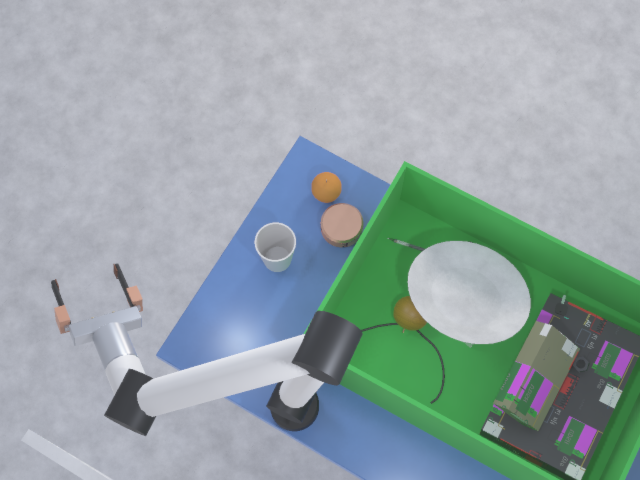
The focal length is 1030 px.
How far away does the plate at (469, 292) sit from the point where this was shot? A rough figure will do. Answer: Maybe 6 ft.
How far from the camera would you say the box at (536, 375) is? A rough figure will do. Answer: Depth: 6 ft.
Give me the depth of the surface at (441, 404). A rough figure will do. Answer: Its depth is about 6 ft.
